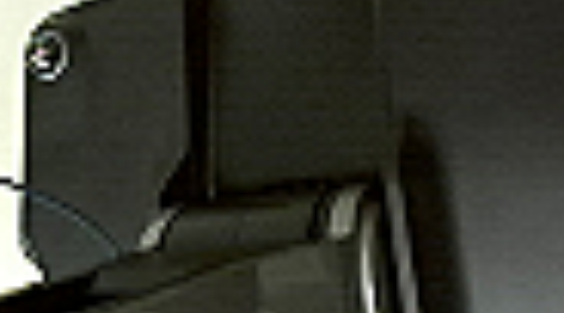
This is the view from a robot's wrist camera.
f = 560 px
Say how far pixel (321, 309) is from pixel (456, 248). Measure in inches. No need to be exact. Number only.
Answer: 5
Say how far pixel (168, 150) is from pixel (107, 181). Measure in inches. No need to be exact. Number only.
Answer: 3
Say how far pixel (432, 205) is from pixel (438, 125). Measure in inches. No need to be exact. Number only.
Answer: 2
